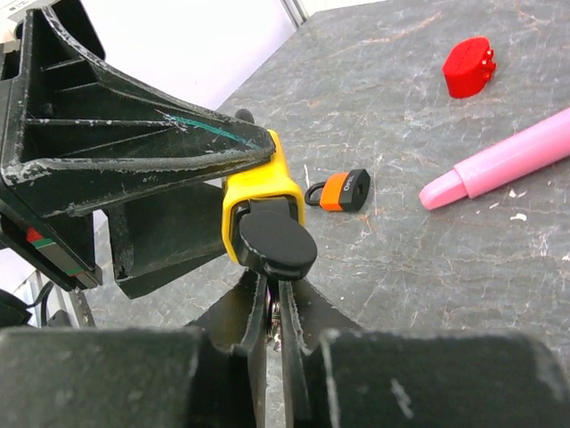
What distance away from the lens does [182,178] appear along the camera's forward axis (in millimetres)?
128

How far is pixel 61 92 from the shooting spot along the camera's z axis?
5.87 inches

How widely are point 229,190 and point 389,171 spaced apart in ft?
1.001

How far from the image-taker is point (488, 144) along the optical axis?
362mm

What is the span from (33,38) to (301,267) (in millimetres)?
137

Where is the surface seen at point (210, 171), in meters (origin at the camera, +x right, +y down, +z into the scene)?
(-0.025, -0.014, 0.130)

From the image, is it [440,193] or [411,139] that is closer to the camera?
[440,193]

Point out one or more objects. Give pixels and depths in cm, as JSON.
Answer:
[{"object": "key", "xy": [276, 242], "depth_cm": 11.3}, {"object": "orange padlock", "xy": [343, 190], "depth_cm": 38.8}]

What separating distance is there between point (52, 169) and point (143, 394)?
0.334ft

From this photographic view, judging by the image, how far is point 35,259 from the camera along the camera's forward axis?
5.43 inches

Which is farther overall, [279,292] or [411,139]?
[411,139]

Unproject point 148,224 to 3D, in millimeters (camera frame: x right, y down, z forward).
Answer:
(-65, 5, 180)

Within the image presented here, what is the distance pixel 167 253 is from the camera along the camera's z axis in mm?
173

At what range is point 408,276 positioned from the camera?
0.318 metres

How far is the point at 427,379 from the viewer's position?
32mm

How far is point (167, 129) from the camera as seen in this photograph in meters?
0.138

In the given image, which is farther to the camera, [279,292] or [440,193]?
[440,193]

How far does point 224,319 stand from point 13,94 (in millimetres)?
110
